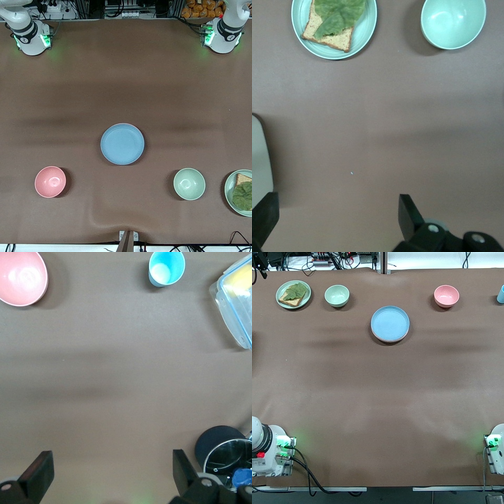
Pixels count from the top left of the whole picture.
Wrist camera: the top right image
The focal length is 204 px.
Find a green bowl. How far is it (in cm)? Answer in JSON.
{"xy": [452, 21], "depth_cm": 47.1}
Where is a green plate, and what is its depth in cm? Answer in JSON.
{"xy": [297, 21], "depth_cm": 48.4}
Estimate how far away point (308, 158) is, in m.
0.563
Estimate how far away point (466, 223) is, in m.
0.580
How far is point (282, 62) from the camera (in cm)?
51.6
